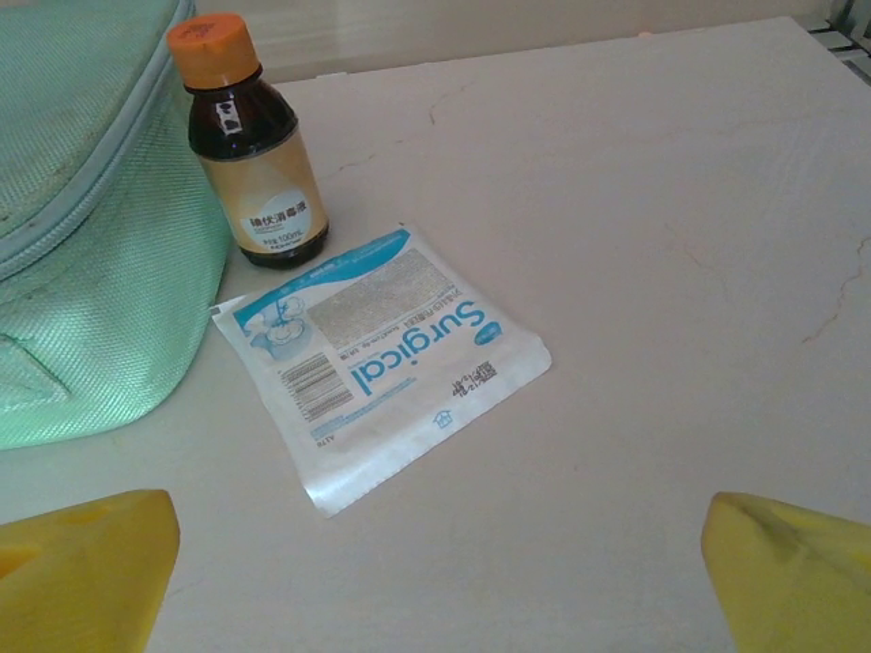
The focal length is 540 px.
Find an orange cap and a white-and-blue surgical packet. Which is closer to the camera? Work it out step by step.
Orange cap: pixel (215, 52), depth ~ 18.3 cm
White-and-blue surgical packet: pixel (381, 354), depth ~ 20.5 cm
Depths: 18.3 < 20.5
Answer: orange cap
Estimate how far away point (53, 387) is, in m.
0.173
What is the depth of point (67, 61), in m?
0.211
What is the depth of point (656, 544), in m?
0.153
